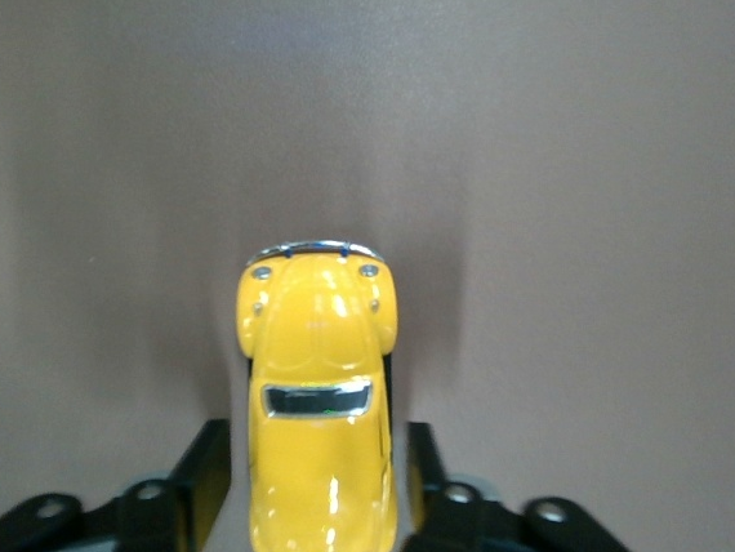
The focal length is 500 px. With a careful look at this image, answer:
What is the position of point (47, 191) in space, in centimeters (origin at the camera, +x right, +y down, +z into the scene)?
(-9.6, -2.5, 14.5)

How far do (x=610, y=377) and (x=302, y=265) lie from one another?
0.372 ft

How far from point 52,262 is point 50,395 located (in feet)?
0.137

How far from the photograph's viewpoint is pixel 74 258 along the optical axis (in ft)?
0.487

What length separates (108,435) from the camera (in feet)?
0.513

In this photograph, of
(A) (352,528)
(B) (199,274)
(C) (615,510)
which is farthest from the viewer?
(C) (615,510)

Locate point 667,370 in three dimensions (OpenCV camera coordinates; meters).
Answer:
(0.103, 0.032, 0.173)

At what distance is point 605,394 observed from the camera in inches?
6.76

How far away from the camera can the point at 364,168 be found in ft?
0.504

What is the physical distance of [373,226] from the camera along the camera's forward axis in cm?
15.6

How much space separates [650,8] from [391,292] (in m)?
0.123

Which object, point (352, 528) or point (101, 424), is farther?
point (101, 424)

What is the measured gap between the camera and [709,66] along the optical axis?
0.526 feet

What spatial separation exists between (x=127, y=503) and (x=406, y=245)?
0.333ft

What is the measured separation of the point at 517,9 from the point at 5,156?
0.526 ft

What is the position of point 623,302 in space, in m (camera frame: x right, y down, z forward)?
(0.085, 0.009, 0.168)

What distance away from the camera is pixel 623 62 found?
0.157 m

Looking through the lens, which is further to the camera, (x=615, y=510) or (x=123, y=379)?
(x=615, y=510)

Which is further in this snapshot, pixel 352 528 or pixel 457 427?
pixel 457 427

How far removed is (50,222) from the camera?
0.146 m

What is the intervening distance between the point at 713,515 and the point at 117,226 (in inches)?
8.89

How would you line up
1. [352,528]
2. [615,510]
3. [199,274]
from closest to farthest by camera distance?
[352,528], [199,274], [615,510]

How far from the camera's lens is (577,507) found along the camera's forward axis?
4.31 inches
